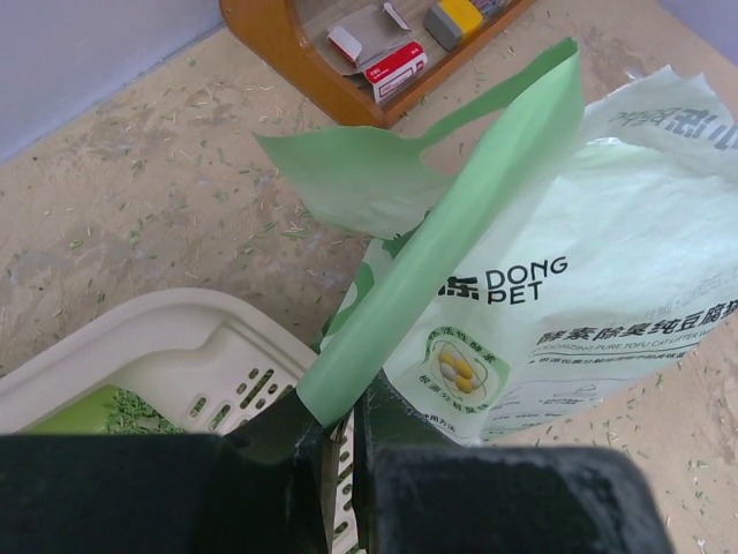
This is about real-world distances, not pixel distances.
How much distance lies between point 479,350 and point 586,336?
48mm

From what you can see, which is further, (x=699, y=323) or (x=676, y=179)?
(x=699, y=323)

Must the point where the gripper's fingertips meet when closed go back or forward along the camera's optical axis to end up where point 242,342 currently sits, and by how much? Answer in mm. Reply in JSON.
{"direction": "forward", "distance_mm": 94}

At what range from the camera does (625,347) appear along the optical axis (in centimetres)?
19.5

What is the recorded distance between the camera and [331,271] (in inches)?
14.39

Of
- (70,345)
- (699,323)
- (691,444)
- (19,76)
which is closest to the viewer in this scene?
(699,323)

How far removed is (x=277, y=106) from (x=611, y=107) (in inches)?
12.44

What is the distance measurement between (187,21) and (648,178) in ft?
1.321

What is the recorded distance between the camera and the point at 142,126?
371mm

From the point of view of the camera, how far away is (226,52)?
411mm

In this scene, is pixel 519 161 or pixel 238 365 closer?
pixel 519 161

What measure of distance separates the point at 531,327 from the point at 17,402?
0.223 m

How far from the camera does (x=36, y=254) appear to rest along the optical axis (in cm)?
32.3

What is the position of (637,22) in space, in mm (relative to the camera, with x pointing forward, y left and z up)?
(550, -326, 320)

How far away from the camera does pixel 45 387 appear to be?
20.4cm

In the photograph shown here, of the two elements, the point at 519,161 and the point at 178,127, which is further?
the point at 178,127

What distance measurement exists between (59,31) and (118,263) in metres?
0.168

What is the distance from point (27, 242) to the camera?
12.76 inches

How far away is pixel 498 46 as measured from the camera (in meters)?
0.486

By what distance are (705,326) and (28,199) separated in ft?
1.433

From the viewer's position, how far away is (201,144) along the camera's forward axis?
0.377 m

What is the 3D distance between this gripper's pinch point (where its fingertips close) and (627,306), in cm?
11.1

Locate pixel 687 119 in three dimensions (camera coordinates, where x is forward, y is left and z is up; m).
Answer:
(0.156, -0.110, 0.057)

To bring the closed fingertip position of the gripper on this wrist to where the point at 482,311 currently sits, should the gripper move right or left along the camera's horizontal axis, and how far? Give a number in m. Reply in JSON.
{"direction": "right", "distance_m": 0.047}

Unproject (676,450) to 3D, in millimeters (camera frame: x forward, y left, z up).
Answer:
(380, -258, -145)

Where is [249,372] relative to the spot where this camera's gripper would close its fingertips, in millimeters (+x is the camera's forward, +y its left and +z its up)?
(90, 58, -24)

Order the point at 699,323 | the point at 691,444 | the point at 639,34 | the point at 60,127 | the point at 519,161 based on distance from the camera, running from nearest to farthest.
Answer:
the point at 519,161
the point at 699,323
the point at 60,127
the point at 691,444
the point at 639,34
